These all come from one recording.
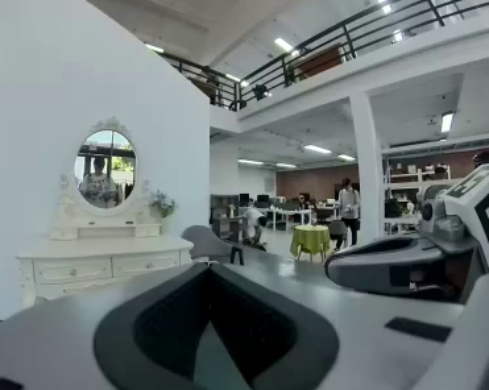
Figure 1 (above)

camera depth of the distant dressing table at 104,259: 0.90 m
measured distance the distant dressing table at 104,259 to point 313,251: 3.12 m
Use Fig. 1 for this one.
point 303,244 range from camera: 3.37 m
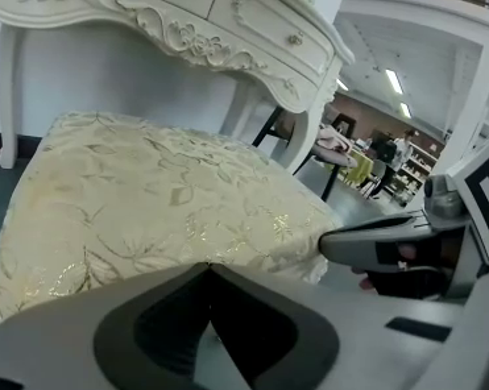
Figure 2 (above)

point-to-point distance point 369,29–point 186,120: 3.63 m
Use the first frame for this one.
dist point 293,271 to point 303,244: 0.92 m
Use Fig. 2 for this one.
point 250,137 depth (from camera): 1.06 m
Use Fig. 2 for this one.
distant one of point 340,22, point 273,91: Point 340,22
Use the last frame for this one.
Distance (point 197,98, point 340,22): 3.53 m
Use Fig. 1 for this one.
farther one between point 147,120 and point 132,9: Point 132,9
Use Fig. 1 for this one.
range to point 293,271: 2.55 m
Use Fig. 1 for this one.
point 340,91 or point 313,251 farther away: Point 313,251
